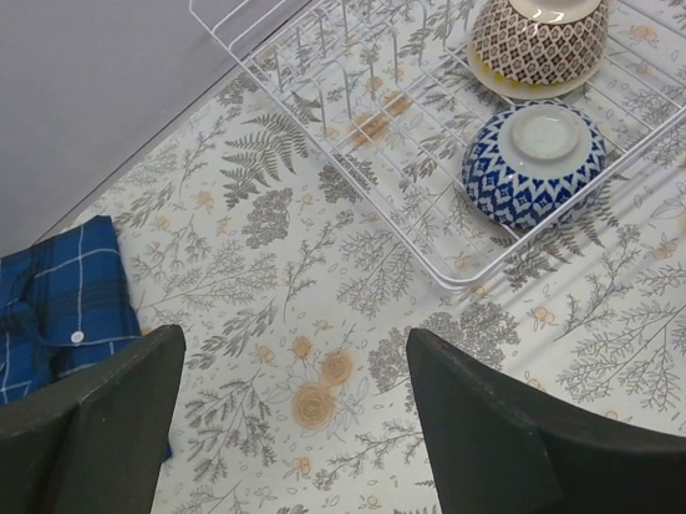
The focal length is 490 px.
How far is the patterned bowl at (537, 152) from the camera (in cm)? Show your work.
Real size ≈ 9.2 cm
Edge pixels: (495, 116), (566, 201)
Size in pixels = sqrt((566 - 495)^2 + (201 - 116)^2) = 111 px
Distance = focal length * real size / size in pixels = 490 * 9.2 / 111 = 40.6 cm
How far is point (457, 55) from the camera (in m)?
0.510
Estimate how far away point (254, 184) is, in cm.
53.6
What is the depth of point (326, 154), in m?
0.477
